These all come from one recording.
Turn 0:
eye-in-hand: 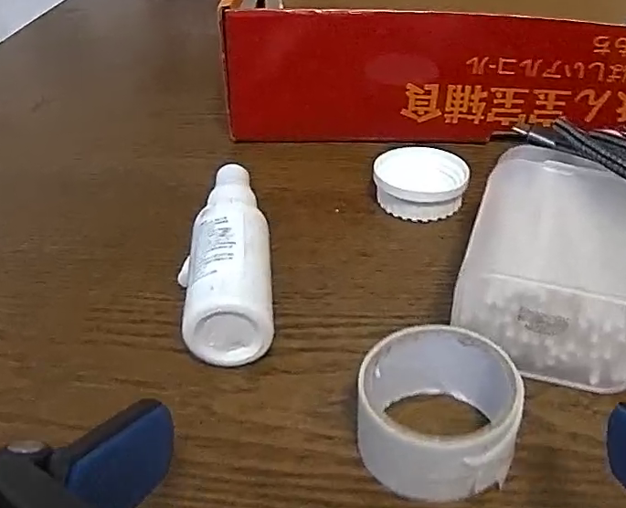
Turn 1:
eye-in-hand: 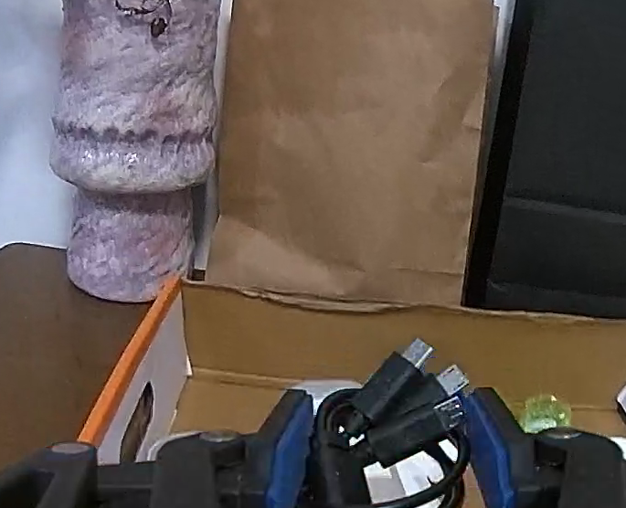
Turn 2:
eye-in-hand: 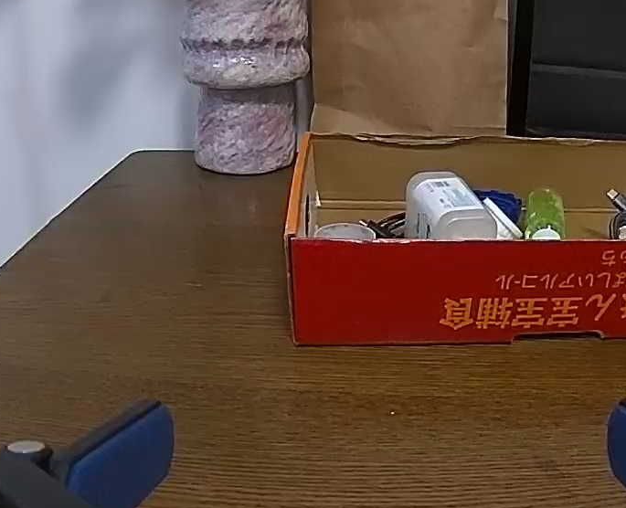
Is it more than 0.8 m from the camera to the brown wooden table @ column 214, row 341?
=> No
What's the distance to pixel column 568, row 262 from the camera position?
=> 0.370 m
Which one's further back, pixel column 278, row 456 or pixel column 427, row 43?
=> Pixel column 427, row 43
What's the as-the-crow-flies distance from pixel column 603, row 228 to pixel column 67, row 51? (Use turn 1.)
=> 0.409 m
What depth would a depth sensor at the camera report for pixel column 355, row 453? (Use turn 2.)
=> 0.316 m
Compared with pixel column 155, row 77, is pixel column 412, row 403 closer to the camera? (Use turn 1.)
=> Yes
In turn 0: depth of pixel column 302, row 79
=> 0.321 m
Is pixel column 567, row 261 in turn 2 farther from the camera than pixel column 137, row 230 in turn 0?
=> Yes
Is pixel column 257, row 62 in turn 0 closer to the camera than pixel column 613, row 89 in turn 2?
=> Yes
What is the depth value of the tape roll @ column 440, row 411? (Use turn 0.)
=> 0.198 m
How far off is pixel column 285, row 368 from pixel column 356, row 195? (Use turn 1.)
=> 0.150 m
